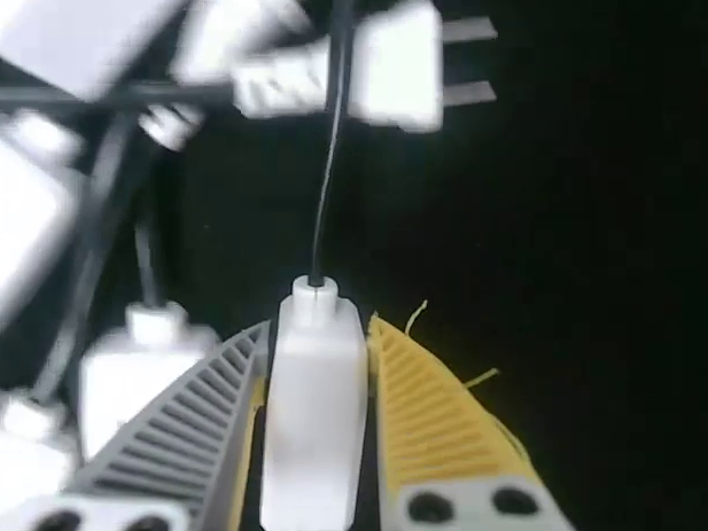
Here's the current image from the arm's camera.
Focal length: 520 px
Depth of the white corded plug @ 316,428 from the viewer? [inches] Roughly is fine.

4in

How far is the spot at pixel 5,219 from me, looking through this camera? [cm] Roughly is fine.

10cm

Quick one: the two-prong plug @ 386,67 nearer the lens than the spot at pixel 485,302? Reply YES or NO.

YES

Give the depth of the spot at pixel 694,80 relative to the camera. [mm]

116mm

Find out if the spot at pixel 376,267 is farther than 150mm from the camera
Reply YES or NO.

NO

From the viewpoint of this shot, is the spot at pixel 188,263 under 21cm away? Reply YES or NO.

YES

